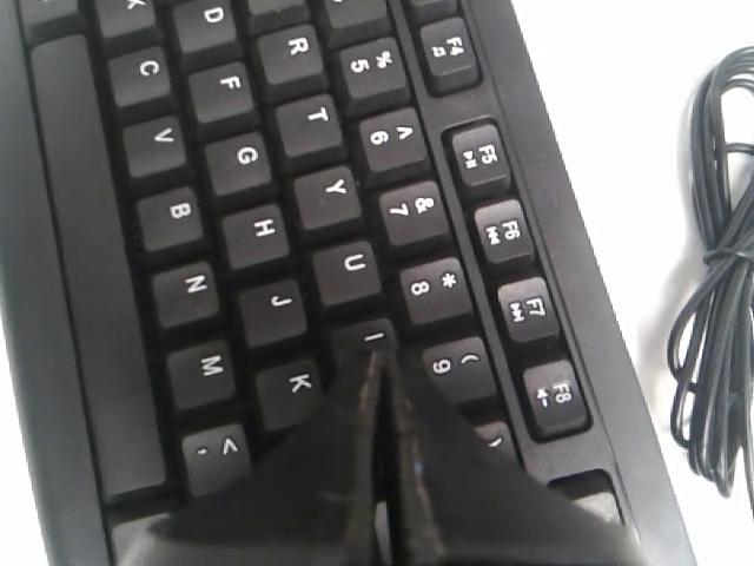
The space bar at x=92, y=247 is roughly 1.5 cm across.
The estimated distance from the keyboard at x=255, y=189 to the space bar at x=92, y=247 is 4.1 cm.
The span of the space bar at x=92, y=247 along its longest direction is 11.1 cm.
